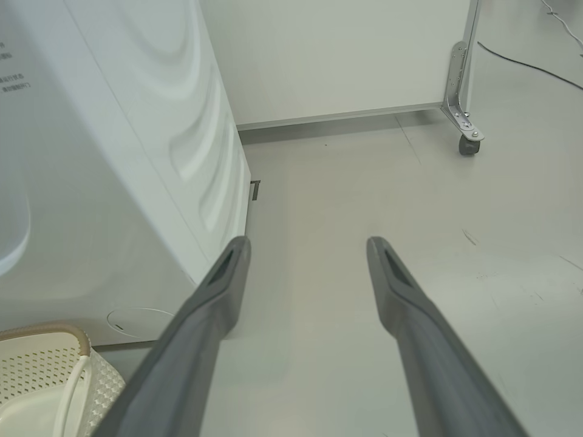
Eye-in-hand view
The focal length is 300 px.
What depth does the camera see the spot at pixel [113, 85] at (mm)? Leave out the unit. 268
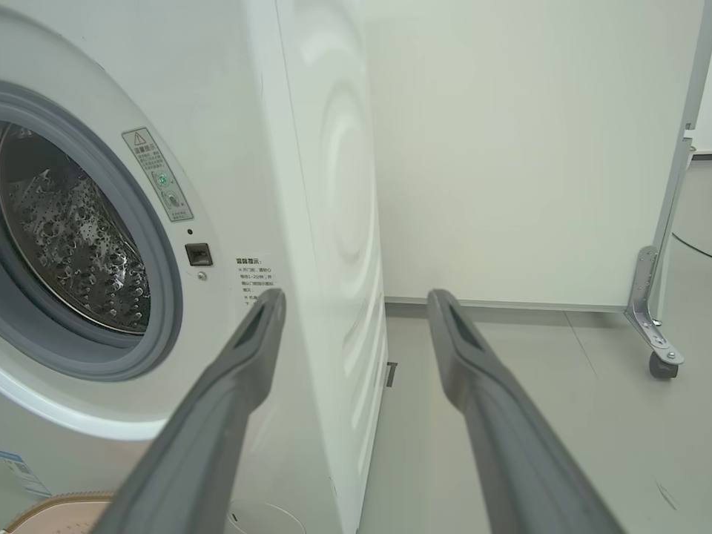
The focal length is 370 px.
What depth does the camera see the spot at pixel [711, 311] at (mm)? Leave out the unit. 963
